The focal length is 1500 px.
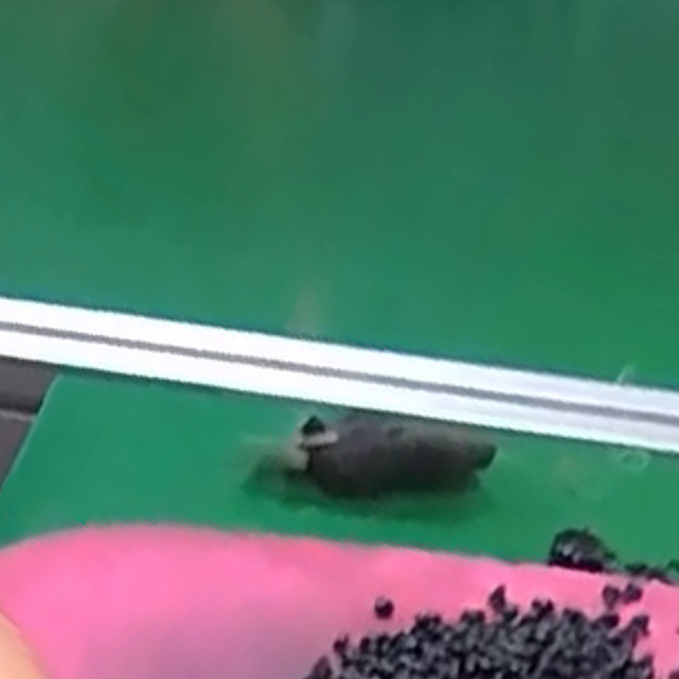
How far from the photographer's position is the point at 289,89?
1.23 meters

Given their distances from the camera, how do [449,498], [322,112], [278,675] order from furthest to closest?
[322,112], [449,498], [278,675]

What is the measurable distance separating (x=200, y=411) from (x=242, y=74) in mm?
801

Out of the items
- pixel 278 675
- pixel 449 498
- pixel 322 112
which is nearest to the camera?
pixel 278 675

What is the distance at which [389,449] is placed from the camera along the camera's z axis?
44.9 centimetres

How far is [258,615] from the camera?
379 millimetres

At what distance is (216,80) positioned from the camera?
4.133 feet

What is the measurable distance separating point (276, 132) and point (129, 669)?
928 millimetres

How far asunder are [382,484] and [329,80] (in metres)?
0.79

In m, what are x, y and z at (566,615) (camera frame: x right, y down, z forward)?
(0.059, 0.072, 0.391)

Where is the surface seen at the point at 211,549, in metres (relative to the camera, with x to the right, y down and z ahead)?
(-0.035, 0.057, 0.405)

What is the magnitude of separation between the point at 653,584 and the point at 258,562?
0.11 m

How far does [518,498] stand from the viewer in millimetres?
460

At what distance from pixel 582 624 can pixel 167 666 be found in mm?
108

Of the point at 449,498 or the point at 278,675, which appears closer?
the point at 278,675

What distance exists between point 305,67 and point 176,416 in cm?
77.1

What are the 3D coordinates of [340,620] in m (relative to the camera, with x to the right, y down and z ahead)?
(0.000, 0.072, 0.382)

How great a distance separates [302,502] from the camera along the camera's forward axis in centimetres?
45.1

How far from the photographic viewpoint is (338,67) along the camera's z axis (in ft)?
3.92

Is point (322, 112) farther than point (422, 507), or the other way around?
point (322, 112)

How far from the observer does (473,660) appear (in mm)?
358

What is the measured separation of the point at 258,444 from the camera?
18.33 inches
